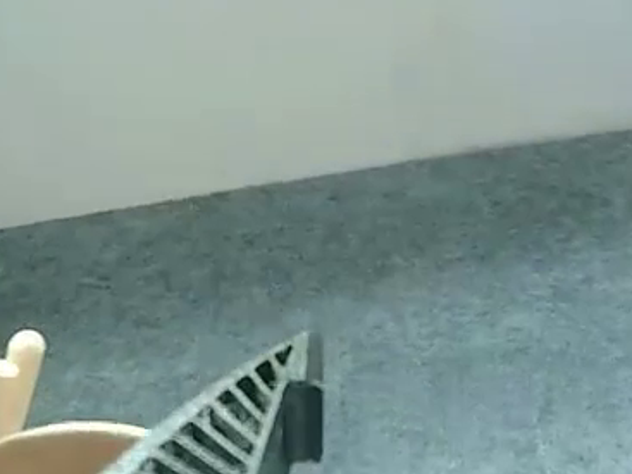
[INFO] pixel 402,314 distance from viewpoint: 41 cm
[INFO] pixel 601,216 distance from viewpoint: 46 cm
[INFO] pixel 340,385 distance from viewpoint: 38 cm
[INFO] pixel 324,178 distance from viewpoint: 49 cm
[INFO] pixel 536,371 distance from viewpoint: 38 cm
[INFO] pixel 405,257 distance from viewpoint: 44 cm
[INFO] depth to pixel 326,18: 43 cm
